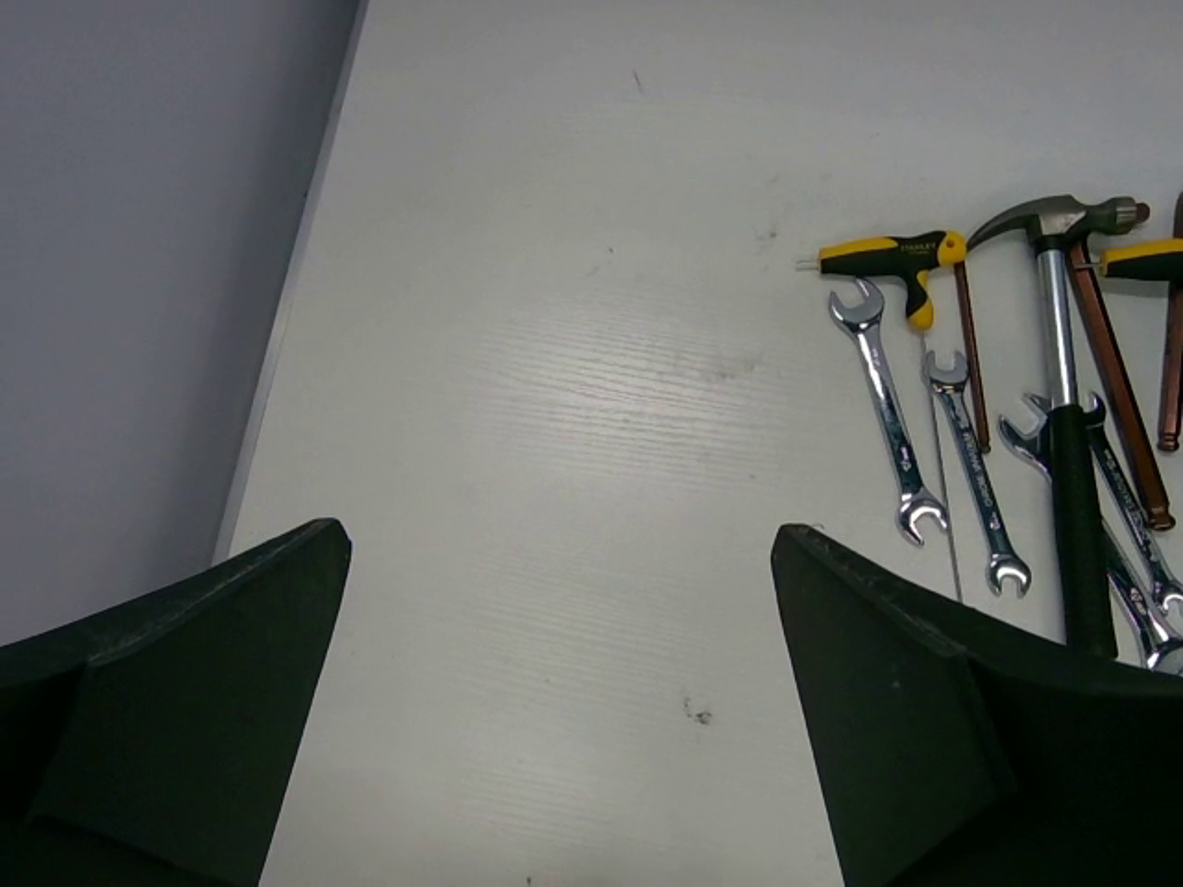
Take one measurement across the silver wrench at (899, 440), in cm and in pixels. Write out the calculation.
Actual size ~ 12.2 cm
Endpoints: (856, 305), (923, 516)
Size in the image = sqrt((923 - 856)**2 + (516 - 305)**2) = 221 px
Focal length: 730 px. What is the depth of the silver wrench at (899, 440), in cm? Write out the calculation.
Distance from the camera = focal length * actual size / size in the image = 730 * 12.2 / 221 = 40.3 cm
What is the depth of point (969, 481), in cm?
38.0
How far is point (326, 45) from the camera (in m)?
0.495
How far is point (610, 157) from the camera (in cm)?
44.2
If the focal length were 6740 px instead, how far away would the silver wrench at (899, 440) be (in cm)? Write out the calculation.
Distance from the camera = focal length * actual size / size in the image = 6740 * 12.2 / 221 = 372.1 cm
